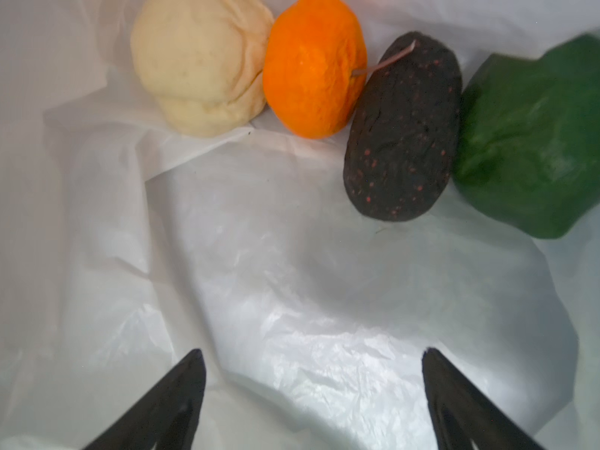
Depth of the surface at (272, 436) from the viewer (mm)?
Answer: 170 mm.
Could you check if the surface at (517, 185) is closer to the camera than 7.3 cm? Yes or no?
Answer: No.
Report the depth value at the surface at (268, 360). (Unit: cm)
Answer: 17.1 cm.
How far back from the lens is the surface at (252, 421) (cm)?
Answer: 17.3 cm.
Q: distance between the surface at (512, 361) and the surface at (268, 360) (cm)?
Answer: 14.6 cm.
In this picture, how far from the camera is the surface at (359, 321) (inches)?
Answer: 6.2 in.
